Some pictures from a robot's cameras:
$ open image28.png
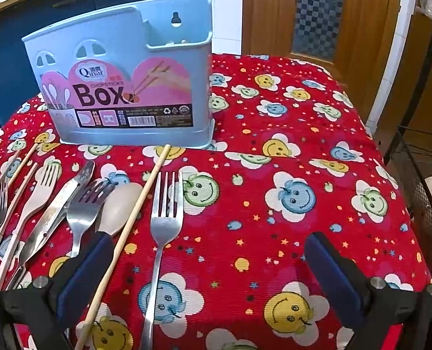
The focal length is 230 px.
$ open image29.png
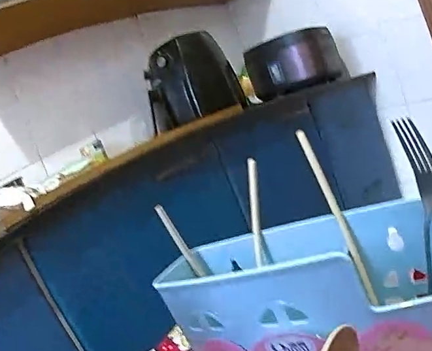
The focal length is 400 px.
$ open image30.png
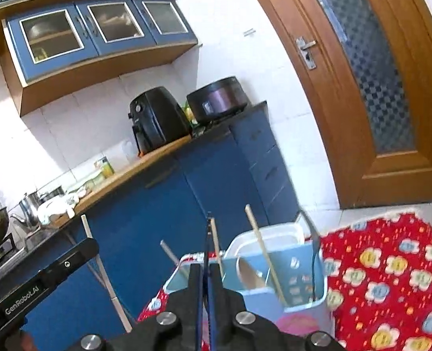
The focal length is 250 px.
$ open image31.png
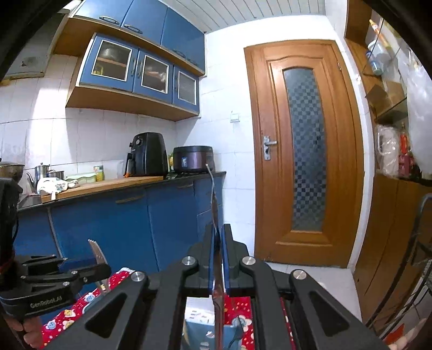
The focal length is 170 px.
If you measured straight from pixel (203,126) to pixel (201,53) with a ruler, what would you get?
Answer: It comes to 77.1 cm.
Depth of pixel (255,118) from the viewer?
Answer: Roughly 117.5 cm.
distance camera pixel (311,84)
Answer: It's roughly 92.2 cm from the lens.
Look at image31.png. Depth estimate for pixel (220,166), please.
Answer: Roughly 140.8 cm.
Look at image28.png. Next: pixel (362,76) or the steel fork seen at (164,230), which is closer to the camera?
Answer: That's the steel fork seen at (164,230).
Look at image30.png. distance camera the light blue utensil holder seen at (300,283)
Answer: Approximately 26.7 cm.
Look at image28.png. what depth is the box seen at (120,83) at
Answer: Depth: 17.1 cm.
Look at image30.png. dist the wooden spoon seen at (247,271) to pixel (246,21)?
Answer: That's roughly 141.1 cm.
